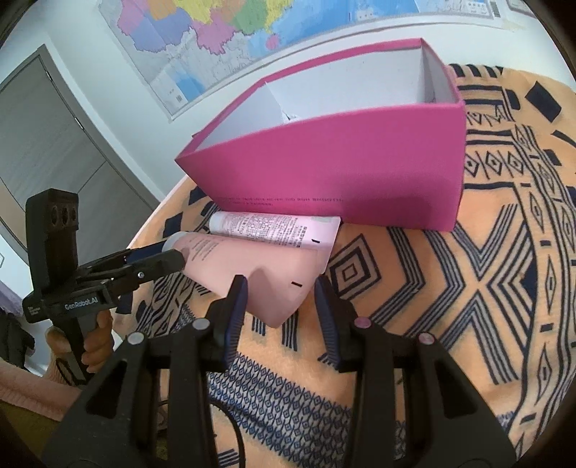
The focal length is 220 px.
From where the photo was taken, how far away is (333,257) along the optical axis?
179 millimetres

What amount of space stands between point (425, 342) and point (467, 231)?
0.122 meters

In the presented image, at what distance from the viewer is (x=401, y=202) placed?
142 mm

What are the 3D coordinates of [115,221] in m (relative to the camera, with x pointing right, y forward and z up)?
(-1.016, 1.100, 0.026)

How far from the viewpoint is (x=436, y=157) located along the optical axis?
9.8 centimetres

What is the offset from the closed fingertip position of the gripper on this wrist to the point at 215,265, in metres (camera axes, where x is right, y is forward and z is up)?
(-0.047, 0.024, 0.008)

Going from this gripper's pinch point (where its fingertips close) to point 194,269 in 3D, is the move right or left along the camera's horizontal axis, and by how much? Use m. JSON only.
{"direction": "left", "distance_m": 0.068}

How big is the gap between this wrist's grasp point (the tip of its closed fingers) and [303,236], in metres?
0.067

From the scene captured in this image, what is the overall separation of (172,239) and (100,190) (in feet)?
4.205

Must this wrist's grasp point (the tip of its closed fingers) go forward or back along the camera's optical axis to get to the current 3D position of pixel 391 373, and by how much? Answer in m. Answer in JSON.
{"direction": "back", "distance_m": 0.080}

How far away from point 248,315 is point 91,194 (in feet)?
4.509

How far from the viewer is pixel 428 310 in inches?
4.43

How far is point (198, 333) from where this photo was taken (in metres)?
0.070

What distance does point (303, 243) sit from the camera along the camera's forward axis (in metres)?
0.186

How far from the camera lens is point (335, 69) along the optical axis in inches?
10.74

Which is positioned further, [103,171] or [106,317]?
[103,171]

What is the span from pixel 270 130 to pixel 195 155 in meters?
0.109

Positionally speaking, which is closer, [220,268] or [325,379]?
[325,379]

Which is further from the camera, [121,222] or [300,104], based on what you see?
[121,222]

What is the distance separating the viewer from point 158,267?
154mm

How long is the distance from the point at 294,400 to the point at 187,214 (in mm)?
341

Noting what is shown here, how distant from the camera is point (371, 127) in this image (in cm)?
10.7

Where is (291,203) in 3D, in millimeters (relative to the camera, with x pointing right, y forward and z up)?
(11, 210, 22)

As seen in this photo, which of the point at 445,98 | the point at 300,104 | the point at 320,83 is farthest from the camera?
the point at 300,104

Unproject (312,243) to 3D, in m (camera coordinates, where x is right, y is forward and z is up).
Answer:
(0.028, 0.184, -0.015)

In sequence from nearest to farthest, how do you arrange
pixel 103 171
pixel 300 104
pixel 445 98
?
1. pixel 445 98
2. pixel 300 104
3. pixel 103 171

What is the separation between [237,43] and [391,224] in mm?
453
